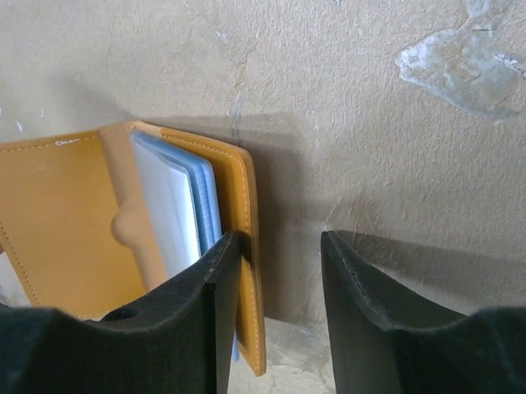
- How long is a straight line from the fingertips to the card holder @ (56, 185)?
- Around 4.5 inches
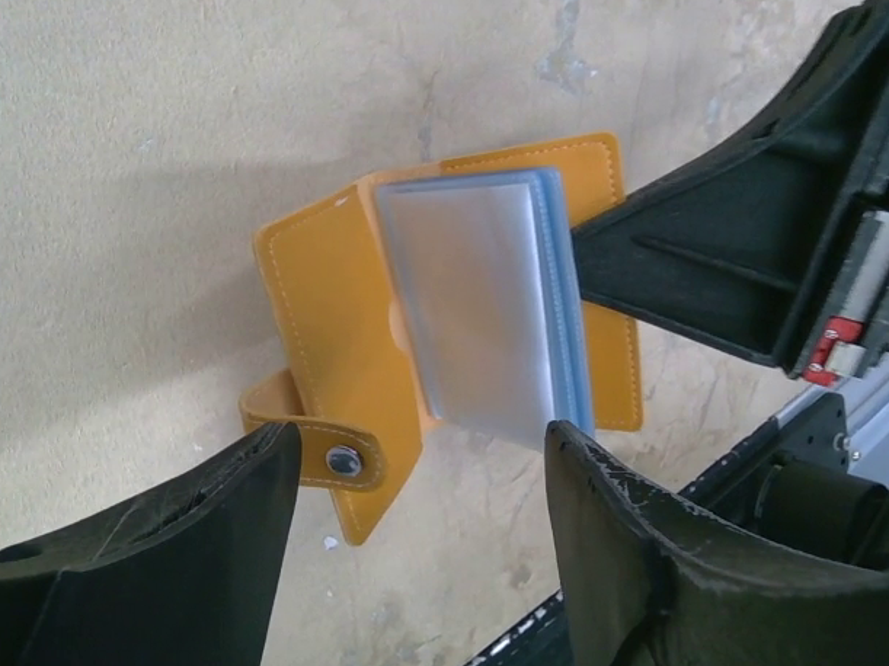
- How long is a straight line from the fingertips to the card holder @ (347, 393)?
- Around 1.8 inches
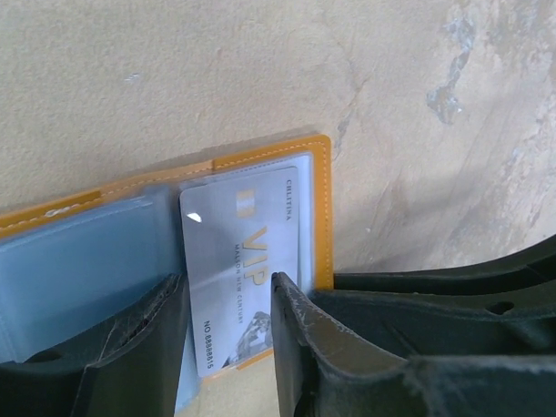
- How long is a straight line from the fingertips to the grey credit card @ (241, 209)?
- Around 1.1 inches
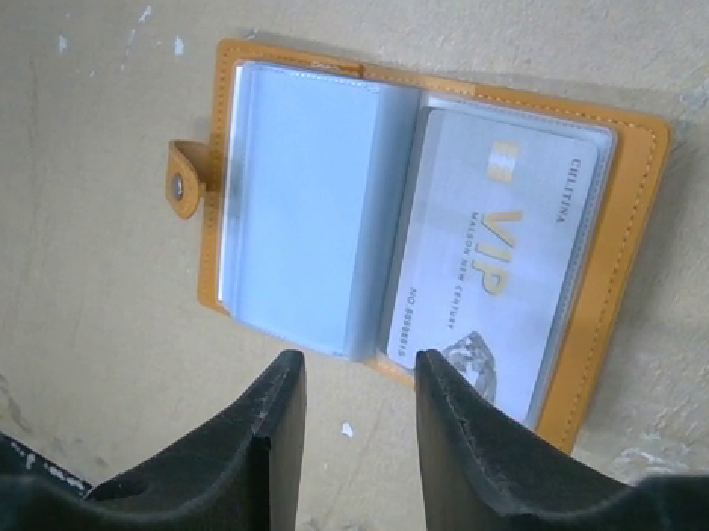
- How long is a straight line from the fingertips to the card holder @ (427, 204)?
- Around 3.0 inches
